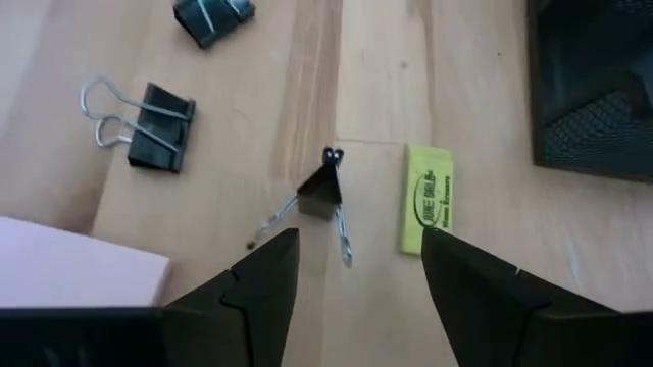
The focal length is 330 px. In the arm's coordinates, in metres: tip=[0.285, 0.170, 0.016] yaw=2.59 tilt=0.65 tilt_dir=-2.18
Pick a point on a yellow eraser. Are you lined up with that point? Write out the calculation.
Yellow eraser: pixel (425, 199)
Going straight down, the gripper lands at: (351, 248)
Error right in the image: about 0.033 m
Error up in the image: about 0.021 m
Image right, in the arm's axes = (cos(yaw), sin(yaw)) = (cos(2.59), sin(2.59)) = (-0.852, 0.524)
Image up, in the arm's axes = (-sin(yaw), cos(yaw)) = (-0.524, -0.852)
Move = error right * image right + error up * image up = 0.033 * (-0.852, 0.524) + 0.021 * (-0.524, -0.852) = (-0.039, -0.001) m
Goal = tip + move = (0.285, 0.170) + (-0.039, -0.001) = (0.246, 0.169) m
Distance to move = sqrt((-0.039)^2 + (-0.001)^2) = 0.039 m
Lined up (within 0.02 m)? 0.039 >= 0.02, so no
